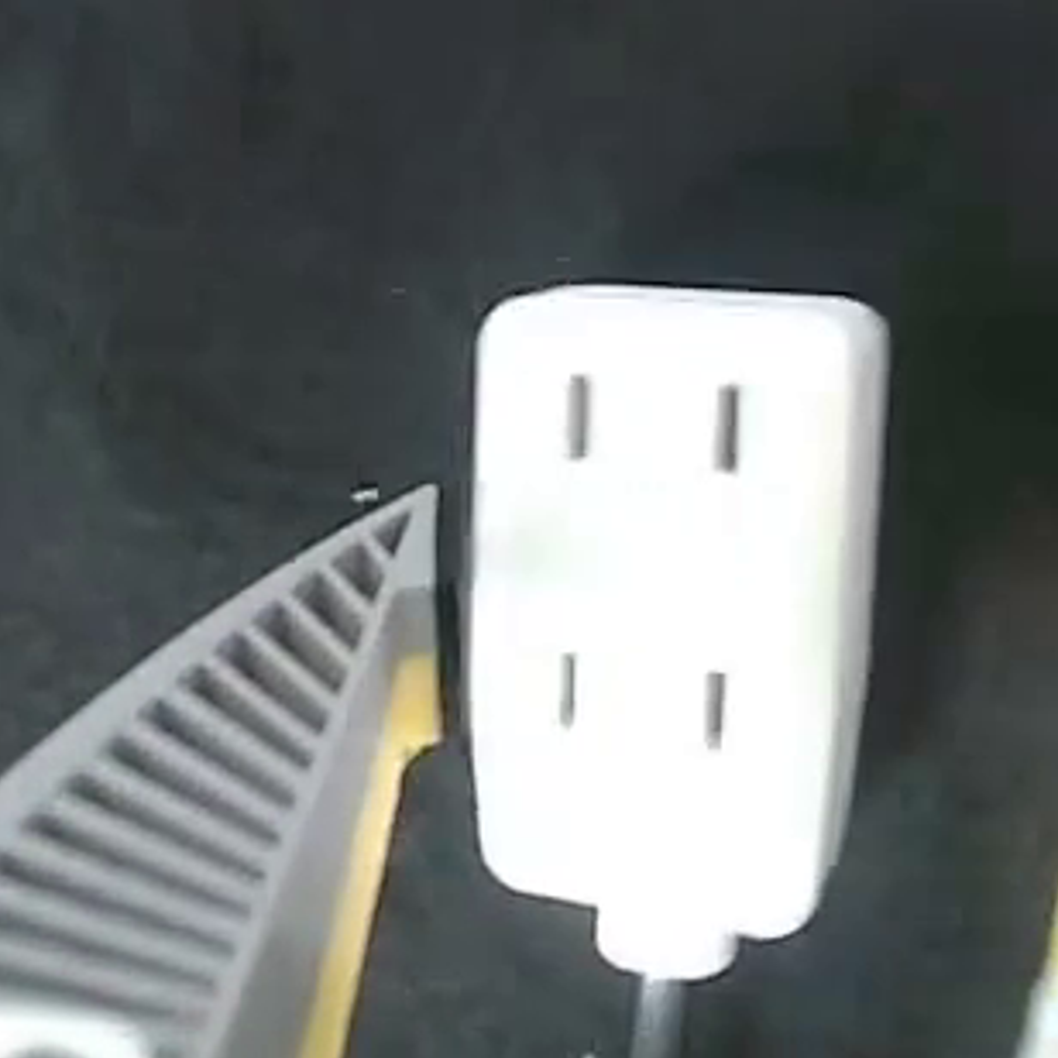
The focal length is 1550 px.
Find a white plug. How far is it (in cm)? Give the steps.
Position in the image: (681, 444)
Endpoints: (659, 973), (684, 290)
Apparent size = sqrt((684 - 659)**2 + (973 - 290)**2) = 683 px
Real size ~ 5.2 cm
Distance from the camera = focal length * real size / apparent size = 1550 * 5.2 / 683 = 11.8 cm
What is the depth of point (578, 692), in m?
0.12
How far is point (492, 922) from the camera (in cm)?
15.1
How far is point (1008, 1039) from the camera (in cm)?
13.6
